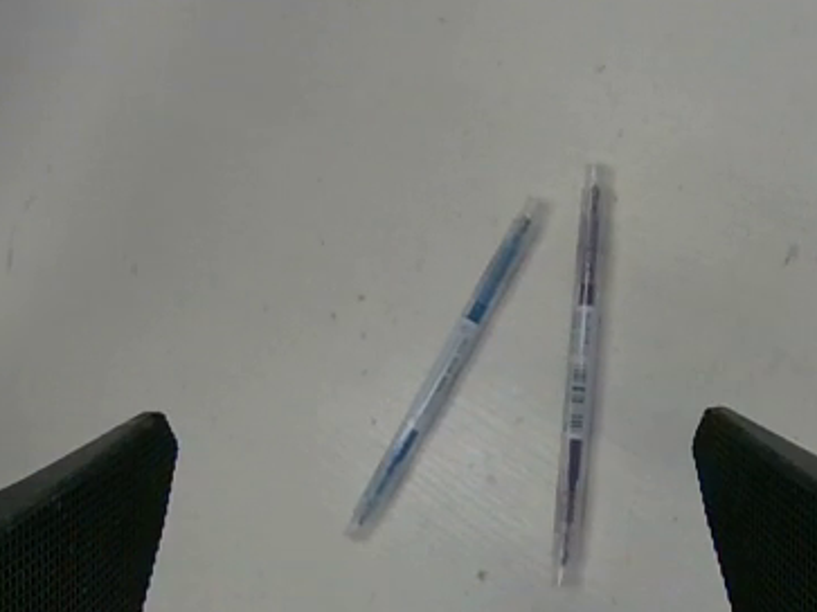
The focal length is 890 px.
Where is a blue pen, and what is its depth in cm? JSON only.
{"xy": [433, 397], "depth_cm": 34.7}
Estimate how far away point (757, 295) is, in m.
0.301
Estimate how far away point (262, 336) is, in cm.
39.6
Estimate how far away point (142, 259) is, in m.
0.436
